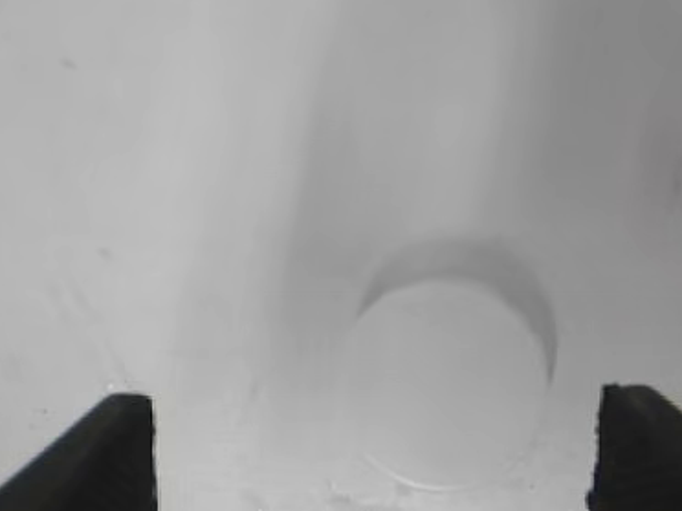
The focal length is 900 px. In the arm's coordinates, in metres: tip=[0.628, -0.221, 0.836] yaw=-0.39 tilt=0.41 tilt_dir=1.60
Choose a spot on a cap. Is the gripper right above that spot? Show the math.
Cap: at (450, 383)
Where the gripper would land: (418, 390)
Gap right in the picture ~ 0.006 m
Gap up in the picture ~ 0.001 m
Picture right, in the arm's axes = (cos(yaw), sin(yaw)) = (cos(-0.39), sin(-0.39)) = (0.925, -0.380)
Picture up, in the arm's axes = (-sin(yaw), cos(yaw)) = (0.380, 0.925)
Move = gap right * picture right + gap up * picture up = 0.006 * (0.925, -0.380) + 0.001 * (0.380, 0.925) = (0.006, -0.001) m
Target = tip + move = (0.628, -0.221) + (0.006, -0.001) = (0.634, -0.222) m
Distance to move = sqrt(0.006**2 + (-0.001)**2) = 0.006 m
Lined up (within 0.02 m)? 0.006 < 0.02, so yes
